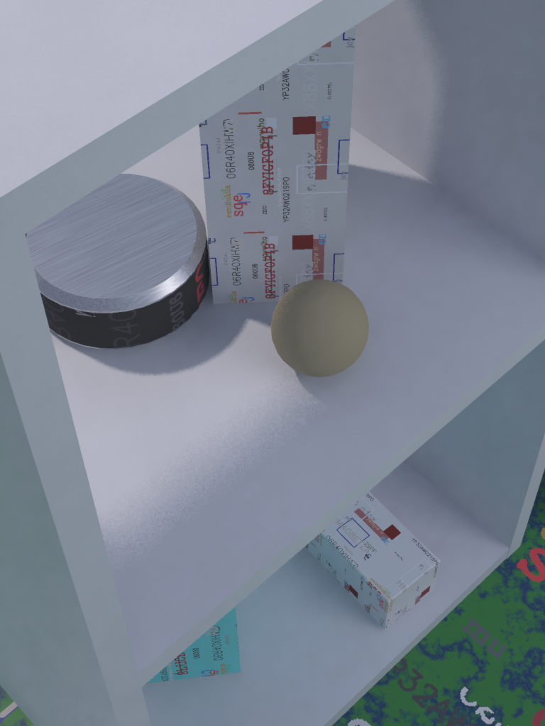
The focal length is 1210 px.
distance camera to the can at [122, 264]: 53.4 centimeters
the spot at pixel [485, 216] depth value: 59.4 centimeters
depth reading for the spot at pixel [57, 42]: 28.0 centimeters
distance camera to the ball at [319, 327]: 50.6 centimeters
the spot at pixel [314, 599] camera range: 75.2 centimeters
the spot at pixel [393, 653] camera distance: 73.0 centimeters
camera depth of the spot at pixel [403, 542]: 73.2 centimeters
